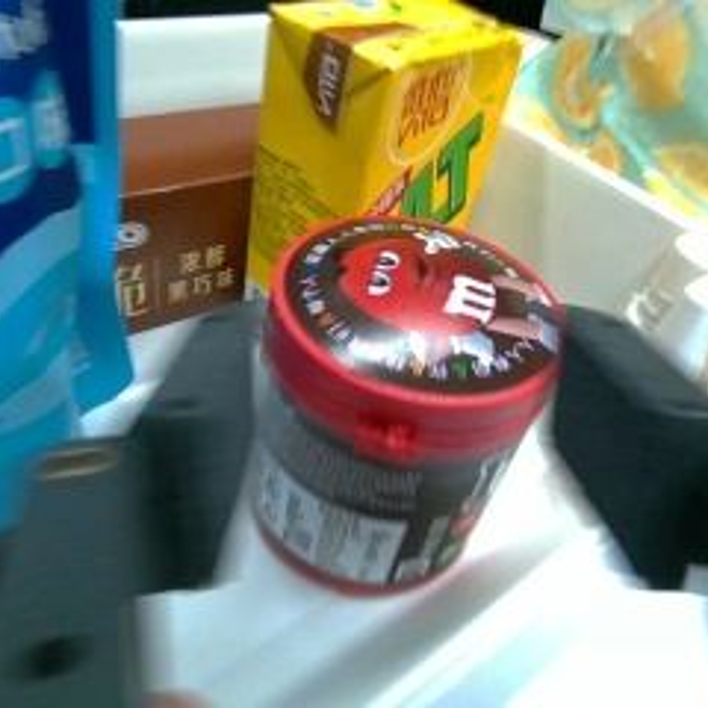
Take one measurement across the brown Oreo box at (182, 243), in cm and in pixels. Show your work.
Physical size ≈ 7.2 cm
Opposite edges: (179, 316), (190, 113)
Size in pixels = √((190 - 179)² + (316 - 113)²) = 203 px
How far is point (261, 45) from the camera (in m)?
0.245
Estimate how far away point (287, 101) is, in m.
0.169
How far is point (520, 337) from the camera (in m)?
0.098
